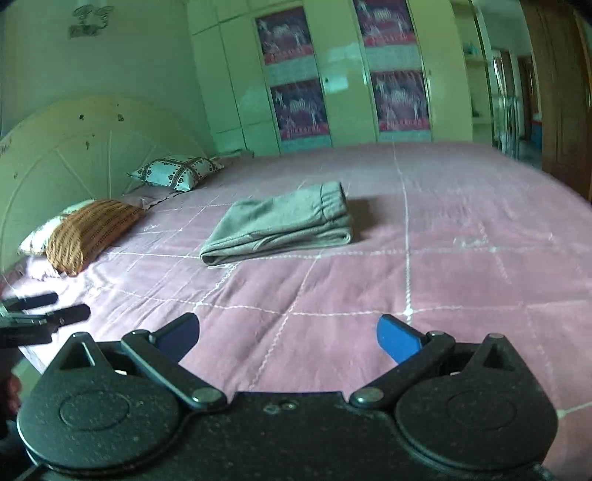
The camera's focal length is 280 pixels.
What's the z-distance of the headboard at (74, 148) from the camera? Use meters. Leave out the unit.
0.96
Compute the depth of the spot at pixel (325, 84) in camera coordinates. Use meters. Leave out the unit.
1.68
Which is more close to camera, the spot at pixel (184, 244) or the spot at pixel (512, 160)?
spot at pixel (184, 244)
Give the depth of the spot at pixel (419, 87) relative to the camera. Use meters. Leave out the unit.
1.50
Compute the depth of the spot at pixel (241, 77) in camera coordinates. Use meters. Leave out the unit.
1.79
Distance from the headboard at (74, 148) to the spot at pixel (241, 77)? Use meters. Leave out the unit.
1.36
